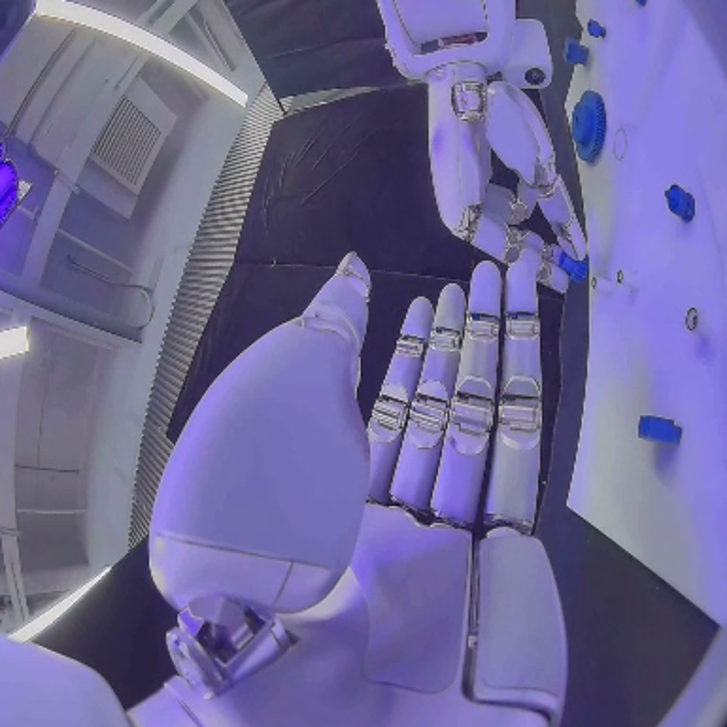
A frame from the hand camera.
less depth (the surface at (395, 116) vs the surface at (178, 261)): The surface at (395, 116).
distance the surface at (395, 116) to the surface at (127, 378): 1.9 m.
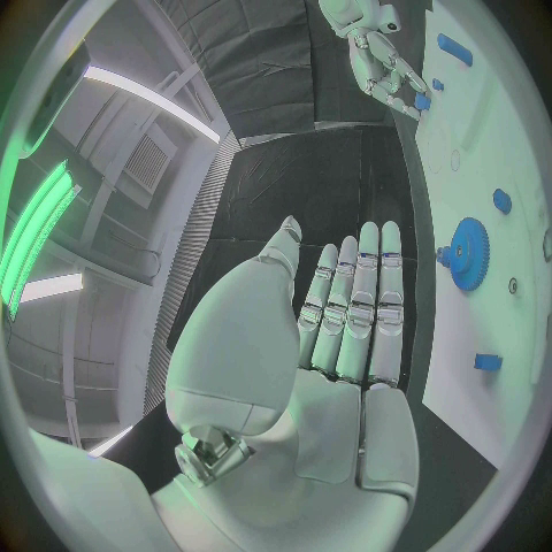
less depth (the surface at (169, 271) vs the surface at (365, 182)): The surface at (365, 182).
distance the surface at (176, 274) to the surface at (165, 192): 1.1 m.
